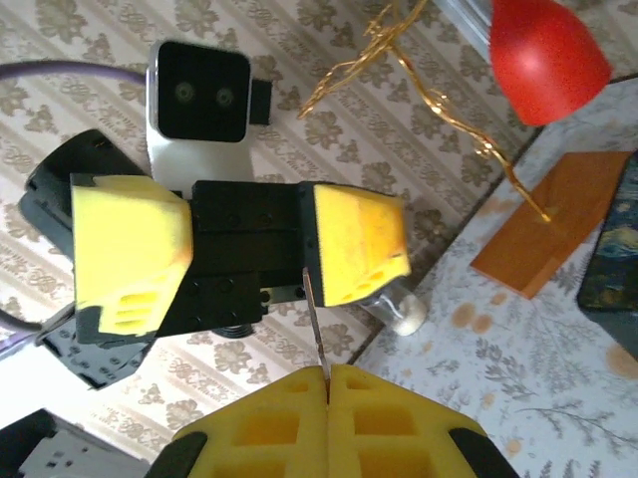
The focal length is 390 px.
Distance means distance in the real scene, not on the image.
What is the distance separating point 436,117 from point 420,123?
0.034 meters

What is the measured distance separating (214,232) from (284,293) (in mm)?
49

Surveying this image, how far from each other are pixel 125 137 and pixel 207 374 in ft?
1.433

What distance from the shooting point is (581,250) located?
1.453 ft

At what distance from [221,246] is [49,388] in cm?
21.8

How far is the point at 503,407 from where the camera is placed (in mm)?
394

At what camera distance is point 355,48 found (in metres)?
0.671

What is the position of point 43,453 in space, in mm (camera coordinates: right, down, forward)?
(-272, 210, 376)

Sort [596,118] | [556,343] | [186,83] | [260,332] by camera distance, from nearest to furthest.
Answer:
[186,83]
[556,343]
[596,118]
[260,332]

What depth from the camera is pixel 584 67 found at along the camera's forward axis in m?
0.325

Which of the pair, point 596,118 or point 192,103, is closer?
point 192,103

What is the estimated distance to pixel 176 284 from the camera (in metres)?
0.107

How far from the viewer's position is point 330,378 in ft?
0.268

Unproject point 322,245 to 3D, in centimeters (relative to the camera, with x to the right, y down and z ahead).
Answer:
(0.0, 0.3, 18.1)

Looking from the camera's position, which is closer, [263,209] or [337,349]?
[263,209]

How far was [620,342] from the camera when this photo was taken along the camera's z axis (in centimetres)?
30.4

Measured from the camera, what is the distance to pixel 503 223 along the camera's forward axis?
1.946 ft

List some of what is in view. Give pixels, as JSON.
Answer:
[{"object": "thin silvery key", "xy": [312, 319]}]
